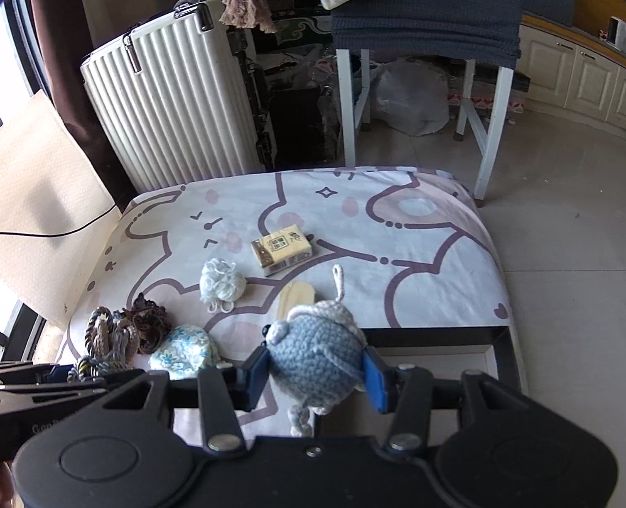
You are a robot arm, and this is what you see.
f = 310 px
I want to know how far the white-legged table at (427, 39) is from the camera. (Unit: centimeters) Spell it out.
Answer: forty-five centimetres
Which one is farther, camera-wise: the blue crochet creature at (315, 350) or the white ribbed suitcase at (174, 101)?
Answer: the white ribbed suitcase
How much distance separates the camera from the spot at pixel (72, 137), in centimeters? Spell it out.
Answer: forty-seven centimetres
